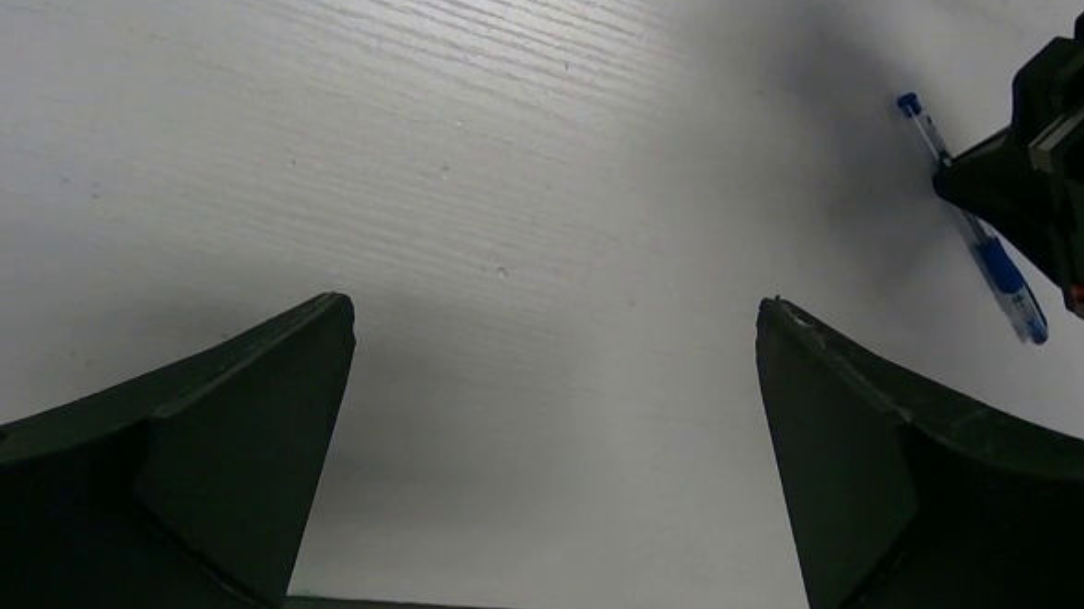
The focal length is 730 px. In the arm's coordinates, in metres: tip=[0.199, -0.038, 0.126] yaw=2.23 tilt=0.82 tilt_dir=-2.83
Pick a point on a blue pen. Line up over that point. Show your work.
Blue pen: pixel (1016, 298)
Going straight down, the gripper lands at: (449, 238)
Offset right in the image: about 0.267 m
Offset up in the image: about -0.039 m
Image right, in the arm's axes = (cos(yaw), sin(yaw)) = (cos(2.23), sin(2.23)) = (-0.612, 0.790)
Image up, in the arm's axes = (-sin(yaw), cos(yaw)) = (-0.790, -0.612)
Move = offset right * image right + offset up * image up = 0.267 * (-0.612, 0.790) + (-0.039) * (-0.790, -0.612) = (-0.133, 0.235) m
Target = tip + move = (0.199, -0.038) + (-0.133, 0.235) = (0.066, 0.197) m
Distance to move = sqrt((-0.133)^2 + 0.235^2) = 0.270 m
Lined up before the move (within 0.02 m)? 0.270 >= 0.02, so no
